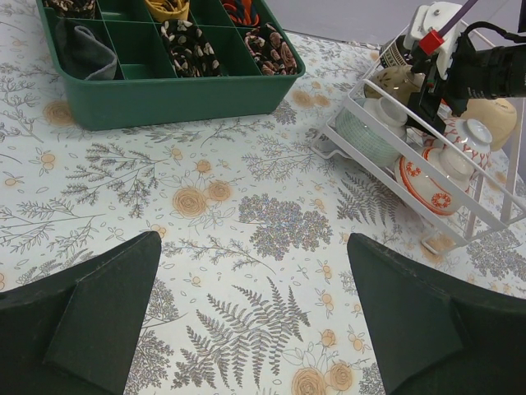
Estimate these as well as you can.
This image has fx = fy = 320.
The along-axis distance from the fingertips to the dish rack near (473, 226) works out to 18.1 centimetres.
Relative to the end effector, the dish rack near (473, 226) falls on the right.
